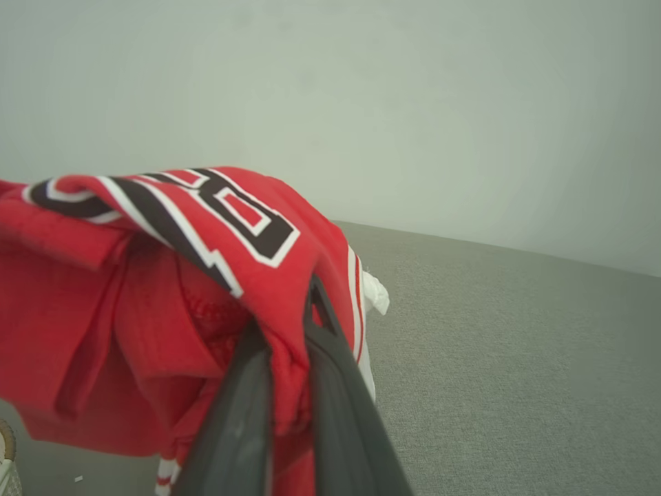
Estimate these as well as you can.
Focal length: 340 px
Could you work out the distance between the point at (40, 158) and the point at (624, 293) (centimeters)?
Close to 103.9 centimeters.
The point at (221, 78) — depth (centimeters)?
Depth: 51.6 centimeters.
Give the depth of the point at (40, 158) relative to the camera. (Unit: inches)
Approximately 21.6 inches.
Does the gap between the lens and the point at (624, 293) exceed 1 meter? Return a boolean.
false
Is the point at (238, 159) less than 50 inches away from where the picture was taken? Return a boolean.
true
